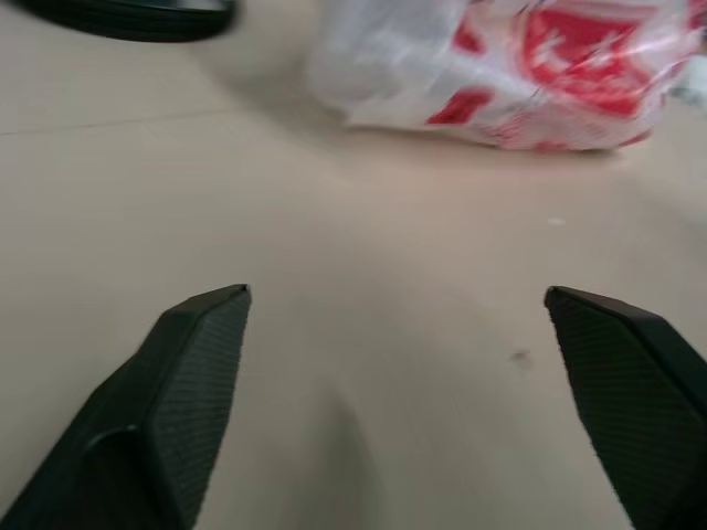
The z-distance from the camera to the bag seen at [530, 54] is 9.1 inches.
The photo places point [686, 382] at a depth of 2.4 inches.
From the viewpoint of this photo, point [634, 89] is 10.2 inches away.
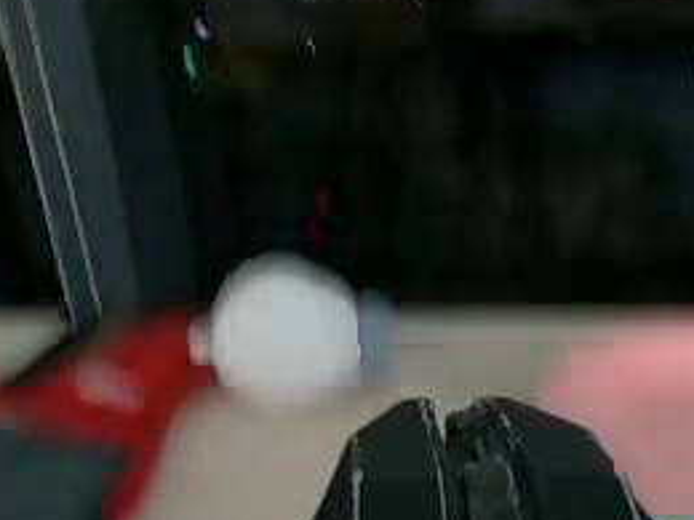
The z-distance from the camera to the white ball seen at [286, 332] is 21.6 inches.
The photo places point [116, 137] at a depth of 34.1 inches.
From the viewpoint of this photo, point [564, 441] is 3.2 inches away.
